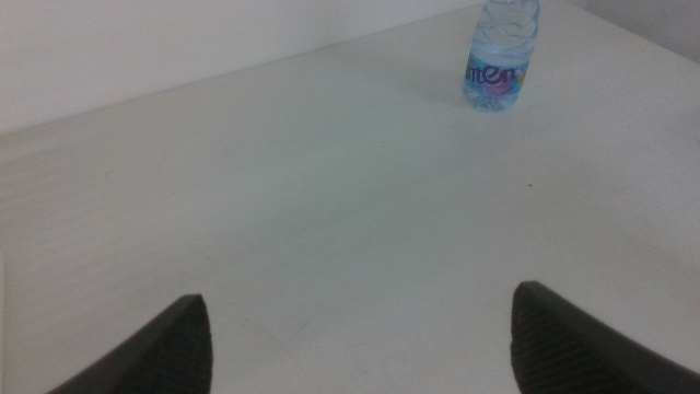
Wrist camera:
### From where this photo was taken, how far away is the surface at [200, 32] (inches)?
23.7 in

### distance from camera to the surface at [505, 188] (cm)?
48.1 cm

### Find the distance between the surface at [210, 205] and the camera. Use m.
0.472 m

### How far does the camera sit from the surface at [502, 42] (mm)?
518 mm

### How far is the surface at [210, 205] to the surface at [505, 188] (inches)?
11.2 in

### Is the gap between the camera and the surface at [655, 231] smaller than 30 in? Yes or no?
yes

